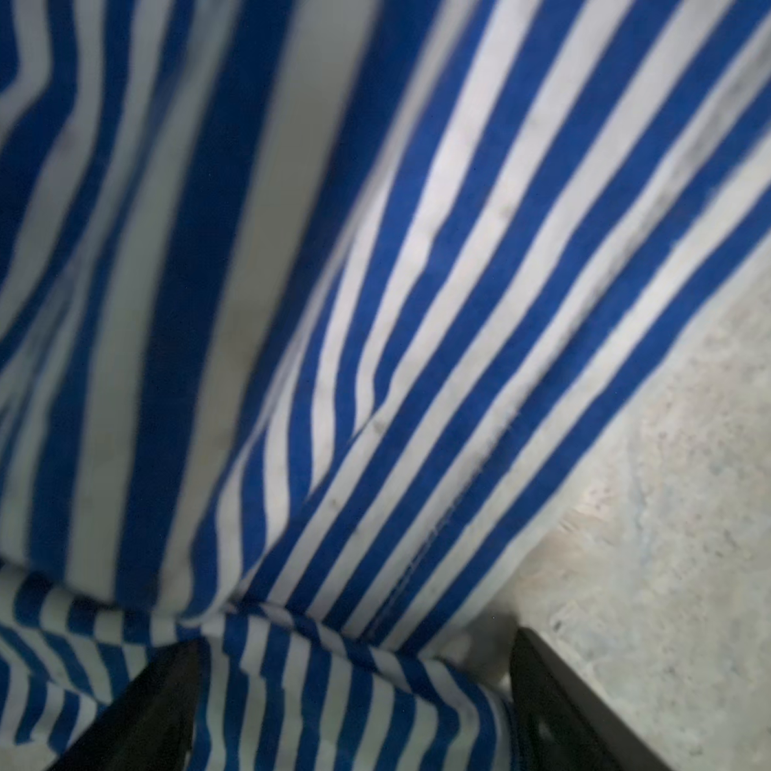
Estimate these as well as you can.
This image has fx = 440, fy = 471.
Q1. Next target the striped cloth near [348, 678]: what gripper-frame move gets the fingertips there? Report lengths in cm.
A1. 0.1cm to the left; 0.3cm down; 0.4cm back

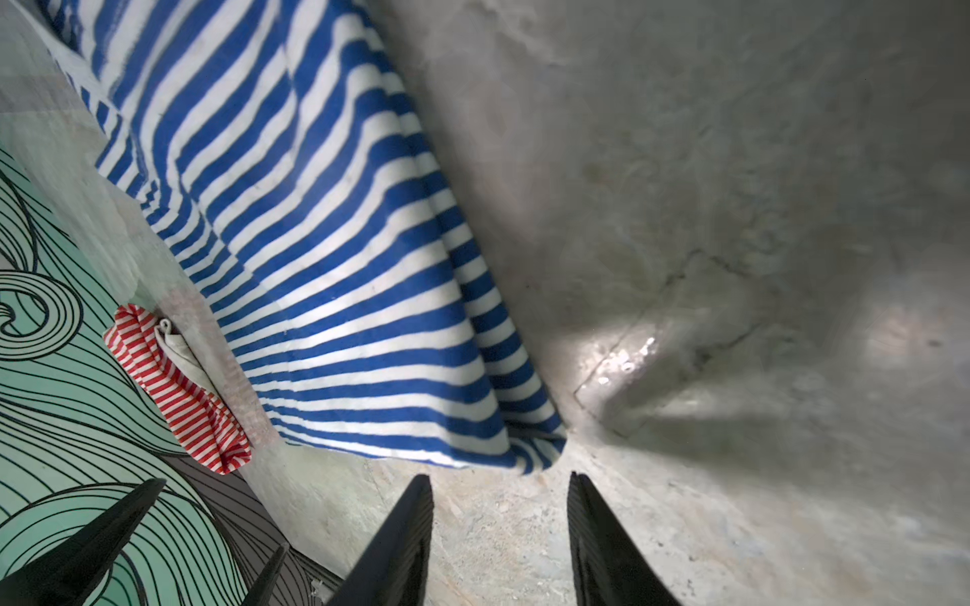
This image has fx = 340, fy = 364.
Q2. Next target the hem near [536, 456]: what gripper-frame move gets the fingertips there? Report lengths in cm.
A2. 1.3cm to the right; 0.2cm up; 1.0cm forward

